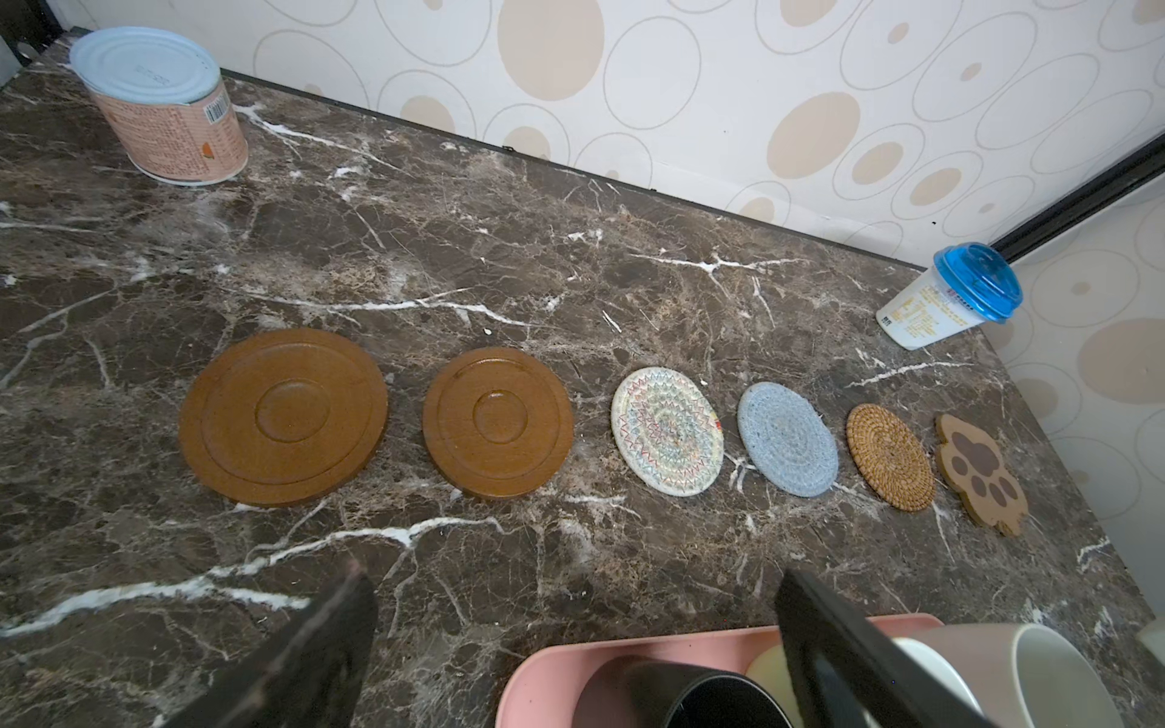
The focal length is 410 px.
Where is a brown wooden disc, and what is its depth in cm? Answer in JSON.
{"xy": [285, 407], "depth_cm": 25.6}
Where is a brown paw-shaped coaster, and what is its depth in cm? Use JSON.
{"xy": [968, 458], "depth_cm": 45.9}
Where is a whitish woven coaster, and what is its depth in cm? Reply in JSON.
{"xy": [669, 435], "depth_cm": 34.2}
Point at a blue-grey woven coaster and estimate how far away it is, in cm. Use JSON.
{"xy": [790, 446], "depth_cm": 38.1}
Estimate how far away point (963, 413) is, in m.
0.507
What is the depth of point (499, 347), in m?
0.321
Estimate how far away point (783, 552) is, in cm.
33.4
